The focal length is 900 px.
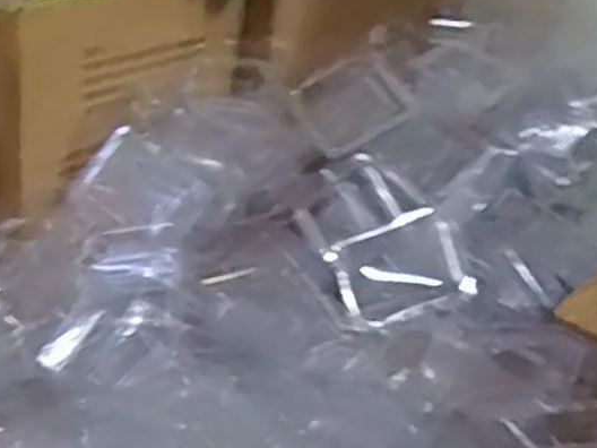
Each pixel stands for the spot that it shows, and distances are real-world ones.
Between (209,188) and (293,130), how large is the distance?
9.6cm

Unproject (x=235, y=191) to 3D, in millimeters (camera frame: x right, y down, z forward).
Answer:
(-49, -24, 691)

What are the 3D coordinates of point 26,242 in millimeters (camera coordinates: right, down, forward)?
(-200, 13, 639)

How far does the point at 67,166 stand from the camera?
0.70m

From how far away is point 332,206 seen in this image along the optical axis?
2.692 feet

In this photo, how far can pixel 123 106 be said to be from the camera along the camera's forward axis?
2.376 feet

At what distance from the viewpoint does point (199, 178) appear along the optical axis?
68.2 cm

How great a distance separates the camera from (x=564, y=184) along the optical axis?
0.80 meters

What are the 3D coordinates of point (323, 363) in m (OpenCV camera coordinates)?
(0.018, 0.106, 0.679)

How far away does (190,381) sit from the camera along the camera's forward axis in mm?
593

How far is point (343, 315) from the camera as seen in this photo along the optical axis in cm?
69.2

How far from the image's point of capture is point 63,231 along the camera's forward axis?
2.090 ft

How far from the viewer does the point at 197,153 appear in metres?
0.69

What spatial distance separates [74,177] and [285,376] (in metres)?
0.24
